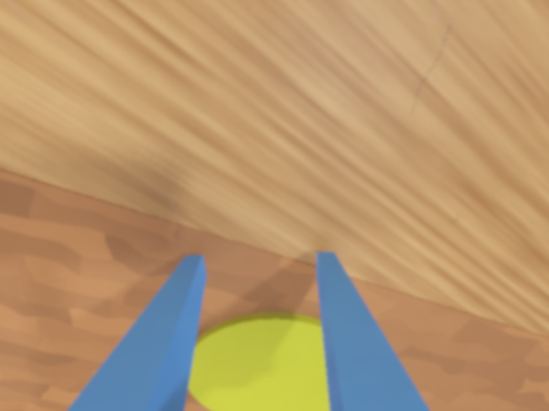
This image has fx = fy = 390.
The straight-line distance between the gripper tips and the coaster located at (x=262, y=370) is 6.6 cm.
